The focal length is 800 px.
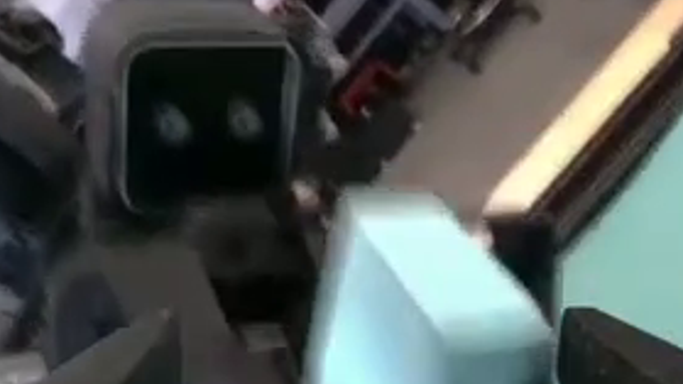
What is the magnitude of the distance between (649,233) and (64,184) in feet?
1.278

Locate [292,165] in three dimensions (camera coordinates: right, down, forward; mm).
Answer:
(-13, -7, 204)

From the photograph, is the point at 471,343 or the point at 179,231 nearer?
the point at 471,343

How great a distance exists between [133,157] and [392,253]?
10.0 cm

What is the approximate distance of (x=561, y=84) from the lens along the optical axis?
9.633 feet

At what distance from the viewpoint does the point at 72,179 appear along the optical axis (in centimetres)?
23.6

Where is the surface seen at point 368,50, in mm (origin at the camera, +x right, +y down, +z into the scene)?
(132, -741, 4180)

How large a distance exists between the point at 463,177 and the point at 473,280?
3.060 meters

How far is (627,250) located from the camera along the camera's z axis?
0.516 metres

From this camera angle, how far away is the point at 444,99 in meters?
3.957

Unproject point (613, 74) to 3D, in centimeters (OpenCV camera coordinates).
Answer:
(22.7, -9.8, 68.2)

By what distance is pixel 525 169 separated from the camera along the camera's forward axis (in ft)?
2.337

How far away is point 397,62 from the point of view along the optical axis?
421.2cm

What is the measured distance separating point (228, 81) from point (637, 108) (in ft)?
1.566

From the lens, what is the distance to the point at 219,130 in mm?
192

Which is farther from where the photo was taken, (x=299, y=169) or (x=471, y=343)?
(x=299, y=169)

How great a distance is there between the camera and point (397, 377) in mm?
103

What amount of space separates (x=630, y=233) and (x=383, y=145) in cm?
356.5

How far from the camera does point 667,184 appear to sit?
1.722 ft

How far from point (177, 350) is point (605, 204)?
514 millimetres
